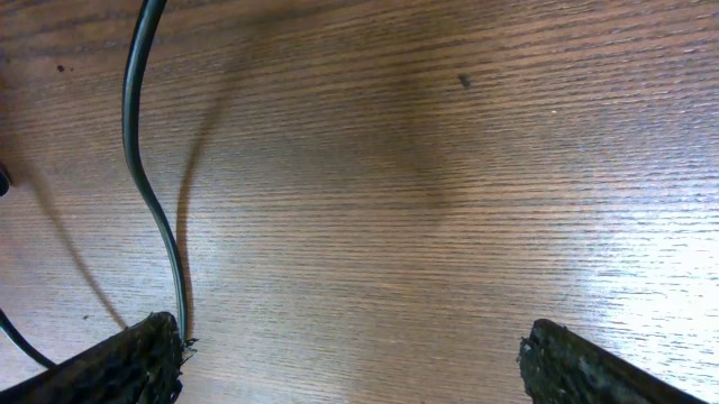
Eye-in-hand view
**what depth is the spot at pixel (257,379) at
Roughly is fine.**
about 0.20 meters

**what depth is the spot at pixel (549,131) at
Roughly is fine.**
about 0.11 meters

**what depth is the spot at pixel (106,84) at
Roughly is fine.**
about 0.16 meters

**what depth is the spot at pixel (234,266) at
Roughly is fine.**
about 0.17 meters

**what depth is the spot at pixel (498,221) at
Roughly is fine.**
about 0.13 meters

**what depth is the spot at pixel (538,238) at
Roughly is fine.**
about 0.13 meters

